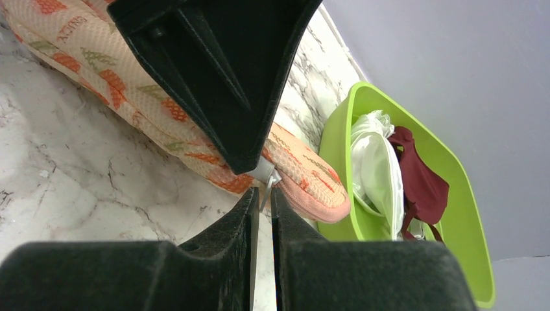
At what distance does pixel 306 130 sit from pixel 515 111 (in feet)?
1.27

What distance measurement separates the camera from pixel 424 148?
52.3 centimetres

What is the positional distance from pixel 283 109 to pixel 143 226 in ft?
0.80

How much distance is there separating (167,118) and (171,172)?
126 mm

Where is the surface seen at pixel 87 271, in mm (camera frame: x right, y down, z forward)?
(-22, 13, 32)

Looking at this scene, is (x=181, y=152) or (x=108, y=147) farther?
(x=108, y=147)

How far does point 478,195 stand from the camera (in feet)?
1.92

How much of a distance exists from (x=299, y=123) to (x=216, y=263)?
38.4 cm

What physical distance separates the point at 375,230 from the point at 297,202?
32.5 centimetres

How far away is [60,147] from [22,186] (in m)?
0.04

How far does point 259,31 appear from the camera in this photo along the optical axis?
0.336 ft

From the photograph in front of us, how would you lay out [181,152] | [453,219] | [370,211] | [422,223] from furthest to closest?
[453,219] → [422,223] → [370,211] → [181,152]

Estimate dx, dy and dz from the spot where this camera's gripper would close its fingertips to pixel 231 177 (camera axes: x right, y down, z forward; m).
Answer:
(-0.020, -0.007, 0.015)

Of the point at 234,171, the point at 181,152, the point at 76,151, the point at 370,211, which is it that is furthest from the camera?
the point at 370,211

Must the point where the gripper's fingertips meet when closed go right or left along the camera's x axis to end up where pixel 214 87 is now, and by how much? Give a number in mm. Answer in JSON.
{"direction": "left", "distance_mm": 19}

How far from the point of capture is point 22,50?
236 millimetres

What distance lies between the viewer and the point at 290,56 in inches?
4.16

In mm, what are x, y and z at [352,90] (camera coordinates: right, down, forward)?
(105, -93, 390)

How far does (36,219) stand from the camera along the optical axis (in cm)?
20.3

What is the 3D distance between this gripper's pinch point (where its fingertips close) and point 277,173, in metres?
0.01

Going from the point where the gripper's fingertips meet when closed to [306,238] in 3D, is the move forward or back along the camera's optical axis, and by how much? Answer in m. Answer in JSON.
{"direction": "back", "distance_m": 0.070}

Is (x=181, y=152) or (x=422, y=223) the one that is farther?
(x=422, y=223)

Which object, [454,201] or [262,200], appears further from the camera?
[454,201]

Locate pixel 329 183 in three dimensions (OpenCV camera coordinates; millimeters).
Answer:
(33, 16, 179)

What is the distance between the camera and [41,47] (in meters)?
0.18

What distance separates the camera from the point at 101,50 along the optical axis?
0.17m

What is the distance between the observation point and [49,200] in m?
0.21
